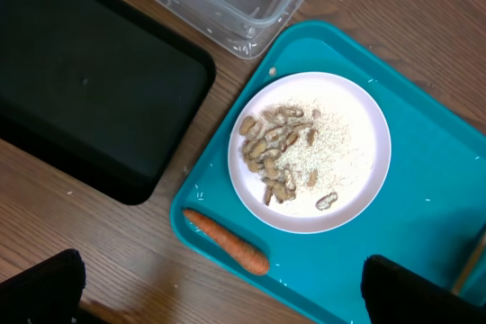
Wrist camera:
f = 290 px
Figure out the distance from the fingertips to the white plate @ 326,86. Answer: approx. 11.4in
How far ahead of your fingertips is the carrot @ 246,255, counting only the way the gripper faces? Answer: approx. 7.7in
sideways move needed to align with the carrot @ 246,255? Answer: 1.0in to the right
